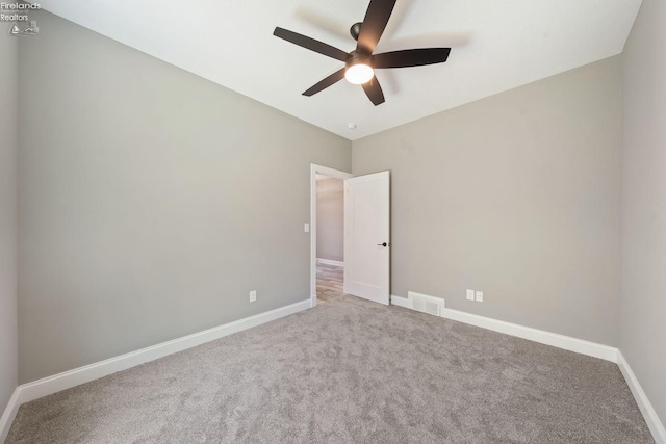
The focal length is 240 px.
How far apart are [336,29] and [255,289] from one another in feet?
9.08

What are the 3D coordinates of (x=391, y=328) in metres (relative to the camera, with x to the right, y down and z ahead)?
(0.70, 1.27, 2.88)

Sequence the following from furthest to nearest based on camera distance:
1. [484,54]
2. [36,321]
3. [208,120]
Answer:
[208,120] → [484,54] → [36,321]

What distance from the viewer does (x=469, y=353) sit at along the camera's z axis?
7.66 ft

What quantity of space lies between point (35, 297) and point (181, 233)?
1010 mm

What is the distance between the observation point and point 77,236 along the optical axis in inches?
73.8

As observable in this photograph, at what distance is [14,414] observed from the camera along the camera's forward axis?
1.55 meters

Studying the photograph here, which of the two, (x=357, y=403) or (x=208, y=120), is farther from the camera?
(x=208, y=120)

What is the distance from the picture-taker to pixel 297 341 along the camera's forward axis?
2557mm

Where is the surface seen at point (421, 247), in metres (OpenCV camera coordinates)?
(1.28, 0.37, 3.46)

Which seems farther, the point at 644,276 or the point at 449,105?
the point at 449,105

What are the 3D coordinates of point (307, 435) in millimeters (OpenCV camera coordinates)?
(-152, 1269, 1436)

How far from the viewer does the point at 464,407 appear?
166 cm

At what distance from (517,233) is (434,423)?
7.07ft

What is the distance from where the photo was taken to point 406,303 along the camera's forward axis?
3.57m

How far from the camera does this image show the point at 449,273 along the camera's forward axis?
10.5ft

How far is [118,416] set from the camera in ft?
5.16

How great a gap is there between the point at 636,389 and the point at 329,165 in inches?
148

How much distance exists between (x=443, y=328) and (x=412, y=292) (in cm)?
70

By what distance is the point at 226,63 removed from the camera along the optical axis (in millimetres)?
2326

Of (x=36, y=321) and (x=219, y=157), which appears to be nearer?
(x=36, y=321)

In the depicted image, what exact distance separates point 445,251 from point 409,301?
3.01ft

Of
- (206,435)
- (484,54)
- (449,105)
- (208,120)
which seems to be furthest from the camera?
(449,105)
